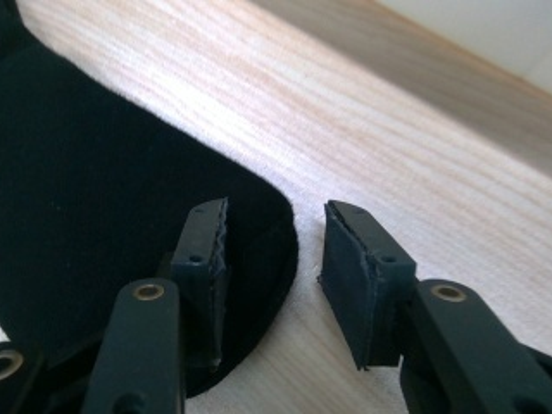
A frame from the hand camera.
depth of the spot at pixel (x=213, y=216)
Measure in inches. Use a full sentence.
The z-distance from the camera to the spot at pixel (x=213, y=216) is 3.5 inches.
For the log: distance between the spot at pixel (x=71, y=190) and the spot at pixel (x=421, y=276)? Measure in inches. Use a full sentence.
The spot at pixel (x=421, y=276) lies at a distance from the spot at pixel (x=71, y=190) of about 4.4 inches.
Which one is less deep in the scene, the spot at pixel (x=21, y=57) or the spot at pixel (x=287, y=271)? Use a full sentence.
Between the spot at pixel (x=21, y=57) and the spot at pixel (x=287, y=271), the one that comes first in depth is the spot at pixel (x=287, y=271).
Estimate depth: the spot at pixel (x=244, y=138). Measure in inches. Use a full sentence.
The spot at pixel (x=244, y=138) lies at roughly 5.2 inches from the camera.
Find the distance between the spot at pixel (x=421, y=276) and the camera. Measure in inches. Use a full sentence.
The picture puts the spot at pixel (x=421, y=276) at a depth of 4.6 inches.
Give the 3D distance separating the spot at pixel (x=244, y=138) and the spot at pixel (x=420, y=178). Measure in inches. Use a full sentence.
The estimated distance from the spot at pixel (x=420, y=178) to the spot at pixel (x=244, y=138) is 2.3 inches.
Can you tell how far the spot at pixel (x=71, y=190) is from the camera? Measure in inches. Use a full sentence.
The distance from the camera to the spot at pixel (x=71, y=190) is 4.5 inches.
Depth of the spot at pixel (x=420, y=178) from the viewer? Measure in inches. Use a full sentence.
The estimated depth of the spot at pixel (x=420, y=178) from the camera is 4.9 inches.
